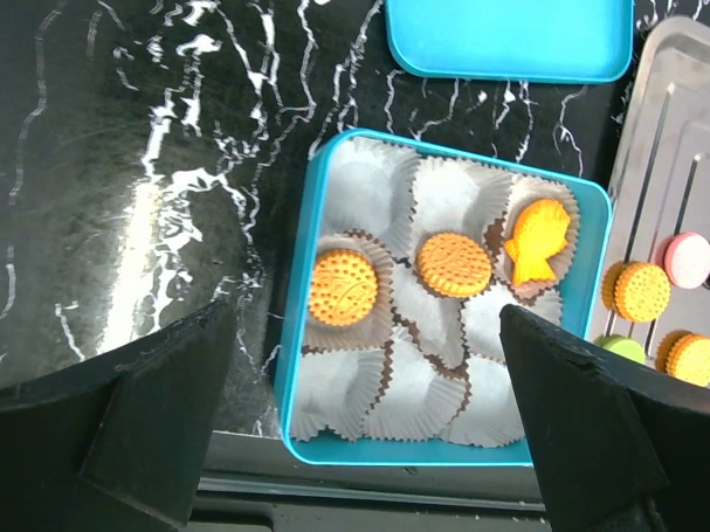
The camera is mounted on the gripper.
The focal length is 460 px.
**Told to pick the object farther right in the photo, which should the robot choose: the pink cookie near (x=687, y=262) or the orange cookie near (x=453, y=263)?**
the pink cookie

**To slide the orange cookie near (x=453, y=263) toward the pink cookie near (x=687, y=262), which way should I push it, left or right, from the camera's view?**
right

